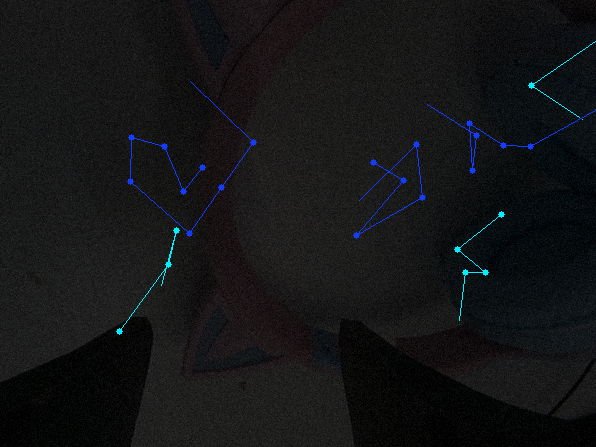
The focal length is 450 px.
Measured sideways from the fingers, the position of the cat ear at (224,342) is 1 centimeter to the left.
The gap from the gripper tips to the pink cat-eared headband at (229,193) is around 6 centimeters.
